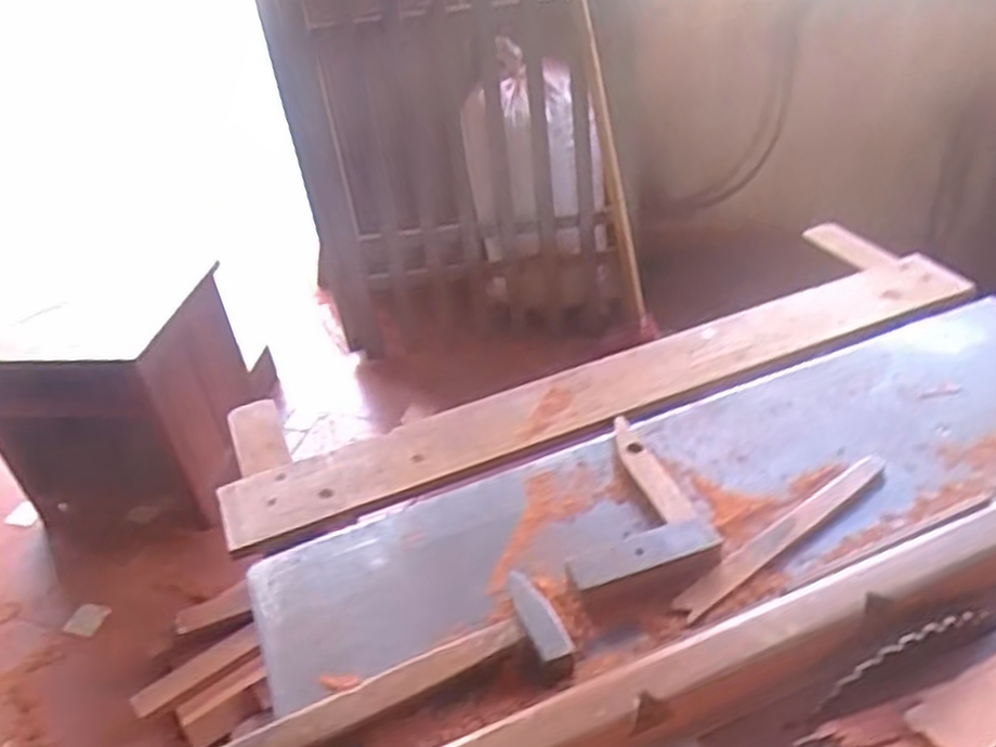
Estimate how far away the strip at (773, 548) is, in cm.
73.2
